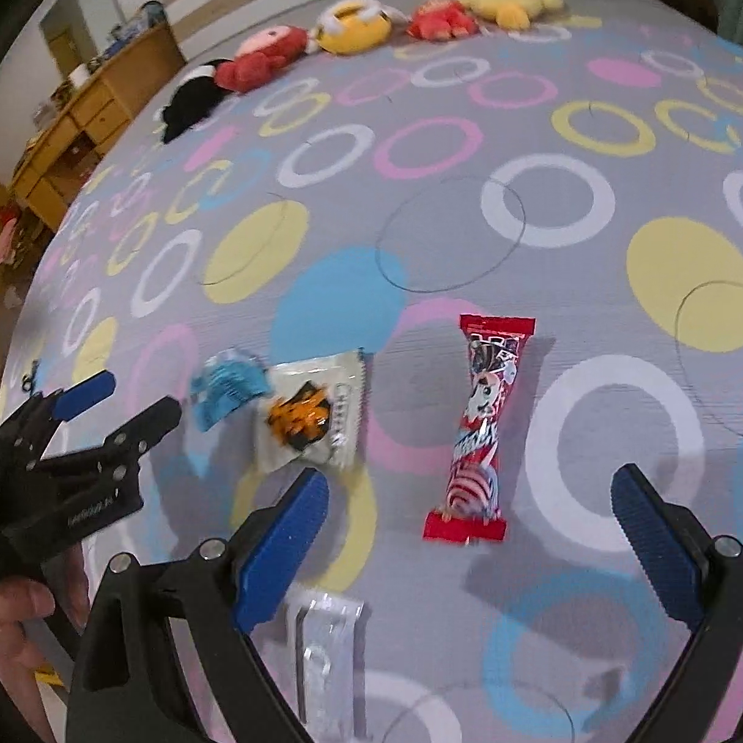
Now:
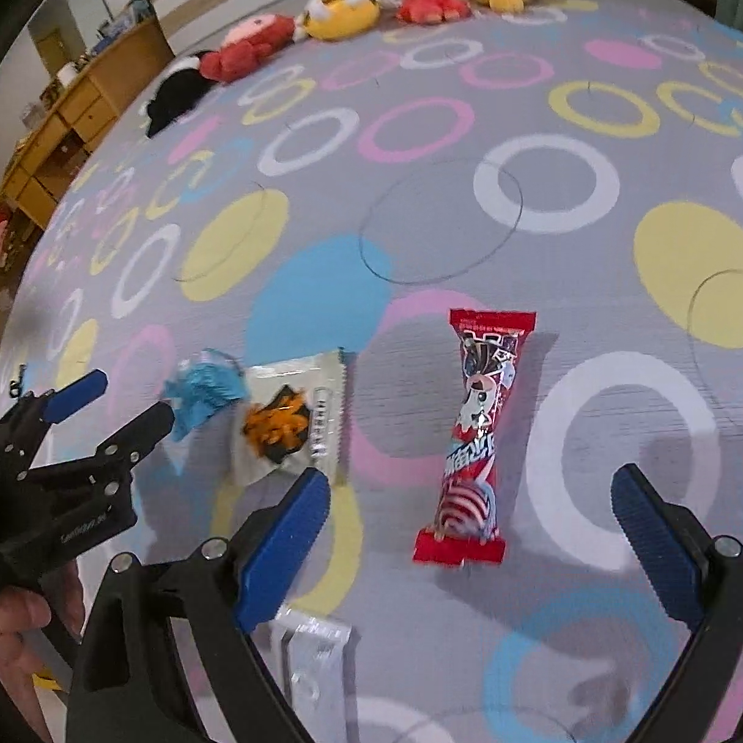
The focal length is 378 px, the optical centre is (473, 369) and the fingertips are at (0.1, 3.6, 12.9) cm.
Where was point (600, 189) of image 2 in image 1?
[597, 206]
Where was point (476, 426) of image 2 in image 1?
[481, 416]
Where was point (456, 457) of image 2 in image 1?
[463, 444]
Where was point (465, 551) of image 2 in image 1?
[469, 530]
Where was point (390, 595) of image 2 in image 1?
[400, 572]
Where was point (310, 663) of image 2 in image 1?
[324, 638]
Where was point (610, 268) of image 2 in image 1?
[604, 279]
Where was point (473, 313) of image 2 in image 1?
[479, 318]
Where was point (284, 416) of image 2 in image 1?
[306, 409]
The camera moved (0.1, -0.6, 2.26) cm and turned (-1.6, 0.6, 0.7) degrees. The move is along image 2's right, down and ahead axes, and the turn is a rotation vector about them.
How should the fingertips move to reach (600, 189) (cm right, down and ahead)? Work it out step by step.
In image 1: (597, 206)
Lens distortion: too large to triangulate
Depth by eye ≈ 22.9 cm
Right of the camera ≈ 8.7 cm
Down from the camera ≈ -12.4 cm
From the fingertips = (right, down, depth) - fingertips = (8.7, -12.4, 22.9) - (0.1, 3.6, 12.9) = (8.6, -16.0, 10.0) cm
Between the fingers? no
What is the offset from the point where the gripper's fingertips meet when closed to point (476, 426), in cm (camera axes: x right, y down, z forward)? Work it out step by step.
In image 1: (481, 416)
Lens distortion: small
Without the rotation = (481, 416) rotated by (1.6, -0.6, -0.7) degrees = (478, 405)
Shift in y = 405 - 426 = -21 px
Pixels from centre = 405 - 369 = 36 px
Depth = (focal length · move down - pixels from centre · move ahead) / shift = (378 · (-0.6) - 36 · 2.26) / (-21) = (-226.8 - 81.36) / (-21) = -308.16 / (-21) = 14.7 cm
Right of the camera = (x - centre x) · depth / focal length = (476 - 473) · 14.7 / 378 = 0.1 cm
Down from the camera = (y - centre y) · depth / focal length = (426 - 369) · 14.7 / 378 = 2.2 cm
From the fingertips = (right, down, depth) - fingertips = (0.1, 2.2, 14.7) - (0.1, 3.6, 12.9) = (0.0, -1.4, 1.8) cm
Between the fingers? no
